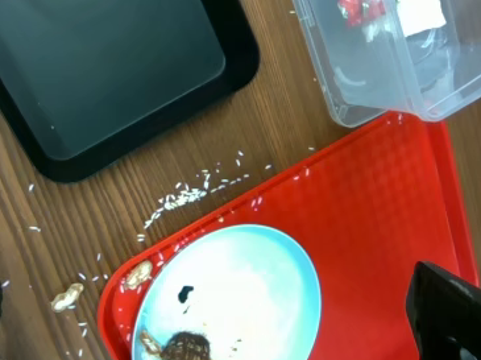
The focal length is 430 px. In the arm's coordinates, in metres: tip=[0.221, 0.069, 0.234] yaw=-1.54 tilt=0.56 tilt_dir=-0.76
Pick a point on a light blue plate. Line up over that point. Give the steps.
Light blue plate: pixel (245, 265)
Spot straight below the gripper: (66, 153)
Offset right in the picture: about 0.154 m
Offset up in the picture: about -0.107 m
Picture right, in the arm's axes = (cos(yaw), sin(yaw)) = (cos(-1.54), sin(-1.54)) = (0.031, -1.000)
Picture up, in the arm's axes = (-sin(yaw), cos(yaw)) = (1.000, 0.031)
Move = offset right * picture right + offset up * picture up = 0.154 * (0.031, -1.000) + (-0.107) * (1.000, 0.031) = (-0.102, -0.157) m
New position = tip + move = (0.221, 0.069) + (-0.102, -0.157) = (0.119, -0.088) m
Distance to move = sqrt((-0.102)^2 + (-0.157)^2) = 0.187 m
Already lined up (within 0.02 m)? 0.187 >= 0.02, so no
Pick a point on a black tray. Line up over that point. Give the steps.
Black tray: pixel (148, 54)
Spot straight below the gripper: (66, 153)
Offset right in the picture: about 0.064 m
Offset up in the picture: about 0.077 m
Picture right, in the arm's axes = (cos(yaw), sin(yaw)) = (cos(-1.54), sin(-1.54)) = (0.031, -1.000)
Picture up, in the arm's axes = (-sin(yaw), cos(yaw)) = (1.000, 0.031)
Move = offset right * picture right + offset up * picture up = 0.064 * (0.031, -1.000) + 0.077 * (1.000, 0.031) = (0.079, -0.062) m
New position = tip + move = (0.221, 0.069) + (0.079, -0.062) = (0.300, 0.007) m
Distance to move = sqrt(0.079^2 + (-0.062)^2) = 0.100 m
Already lined up (within 0.02 m)? 0.100 >= 0.02, so no
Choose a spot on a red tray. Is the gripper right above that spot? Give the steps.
Red tray: pixel (365, 203)
Spot straight below the gripper: (66, 153)
Offset right in the picture: about 0.300 m
Offset up in the picture: about -0.064 m
Picture right, in the arm's axes = (cos(yaw), sin(yaw)) = (cos(-1.54), sin(-1.54)) = (0.031, -1.000)
Picture up, in the arm's axes = (-sin(yaw), cos(yaw)) = (1.000, 0.031)
Move = offset right * picture right + offset up * picture up = 0.300 * (0.031, -1.000) + (-0.064) * (1.000, 0.031) = (-0.055, -0.302) m
New position = tip + move = (0.221, 0.069) + (-0.055, -0.302) = (0.166, -0.233) m
Distance to move = sqrt((-0.055)^2 + (-0.302)^2) = 0.307 m
Lined up (within 0.02 m)? 0.307 >= 0.02, so no
